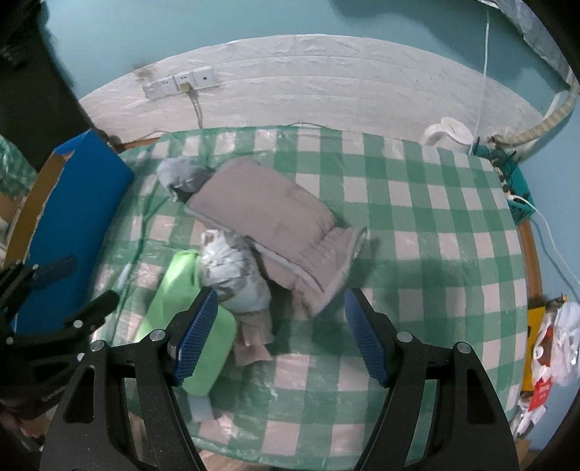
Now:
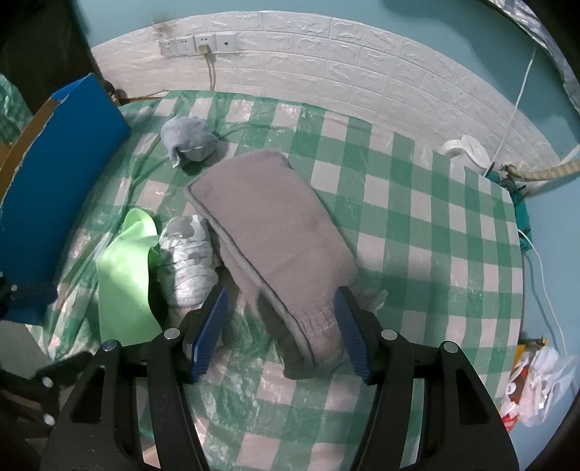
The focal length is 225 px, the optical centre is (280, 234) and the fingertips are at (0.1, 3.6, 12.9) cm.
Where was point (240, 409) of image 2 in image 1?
[261, 399]
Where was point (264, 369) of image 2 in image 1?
[278, 359]
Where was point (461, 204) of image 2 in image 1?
[440, 183]
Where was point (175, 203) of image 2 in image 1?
[183, 231]
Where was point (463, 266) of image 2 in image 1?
[452, 239]
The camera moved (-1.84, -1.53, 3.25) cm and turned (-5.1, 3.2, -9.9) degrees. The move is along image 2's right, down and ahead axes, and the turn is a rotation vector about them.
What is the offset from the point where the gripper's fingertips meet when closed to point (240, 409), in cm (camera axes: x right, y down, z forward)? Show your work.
Same point in image 1: (261, 399)
Lens distortion: too large to triangulate
Depth ≈ 14.1 cm
Right of the camera ≈ -3.3 cm
Down from the camera ≈ 14.5 cm
Offset = (right, down, depth) − fingertips = (-3.3, 14.5, 14.1) − (0.1, 3.6, 12.9) = (-3.4, 10.9, 1.2) cm
Between the fingers? no
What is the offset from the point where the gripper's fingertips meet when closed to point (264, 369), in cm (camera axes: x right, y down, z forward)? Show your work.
Same point in image 1: (278, 359)
Lens distortion: large, but it has little effect on this depth
Corrected for the turn = (278, 359) rotated by (5.1, -3.2, 9.9) degrees = (247, 331)
Disparity in y = 331 − 369 = -38 px
Pixels from centre = 331 − 234 = 97 px
Depth = (focal length × move down − pixels from centre × move ahead) ÷ disparity = (225 × (-1.53) − 97 × 3.25) ÷ (-38) = (-344.25 − 315.25) ÷ (-38) = -659.5 ÷ (-38) = 17.4 cm
Right of the camera ≈ -1.5 cm
Down from the camera ≈ 12.0 cm
Offset = (right, down, depth) − fingertips = (-1.5, 12.0, 17.4) − (0.1, 3.6, 12.9) = (-1.6, 8.4, 4.5) cm
Between the fingers? no
